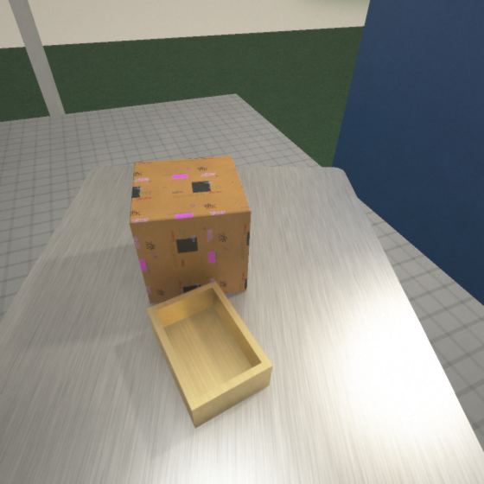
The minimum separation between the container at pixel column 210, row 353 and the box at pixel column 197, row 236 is 0.8cm.
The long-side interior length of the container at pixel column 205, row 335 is 6.9cm.
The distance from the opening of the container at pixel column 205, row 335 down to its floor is 2.2cm.
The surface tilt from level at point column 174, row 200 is 0 degrees.
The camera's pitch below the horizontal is 42 degrees.
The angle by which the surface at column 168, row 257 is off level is 90 degrees.
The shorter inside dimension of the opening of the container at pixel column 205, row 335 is 4.4cm.
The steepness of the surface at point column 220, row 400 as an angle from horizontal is 90 degrees.
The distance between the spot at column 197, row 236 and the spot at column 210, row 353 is 8.3cm.
